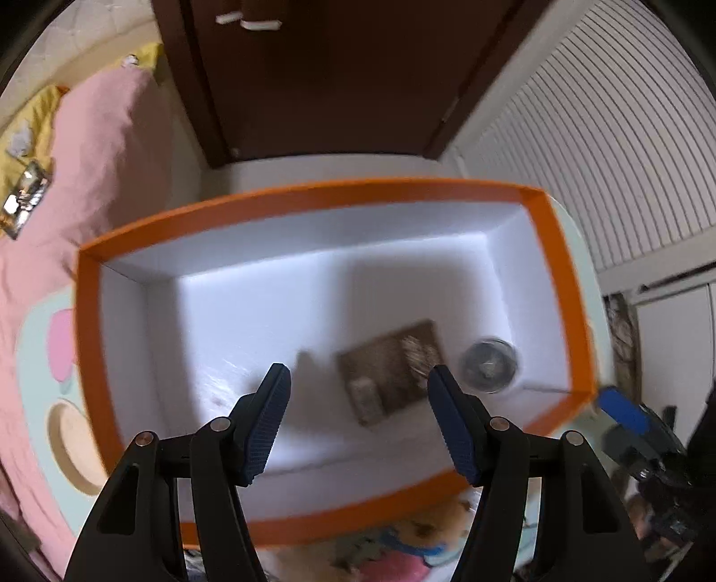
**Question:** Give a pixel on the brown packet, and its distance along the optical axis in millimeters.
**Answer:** (394, 367), 160 mm

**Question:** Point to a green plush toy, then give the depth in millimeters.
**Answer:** not found

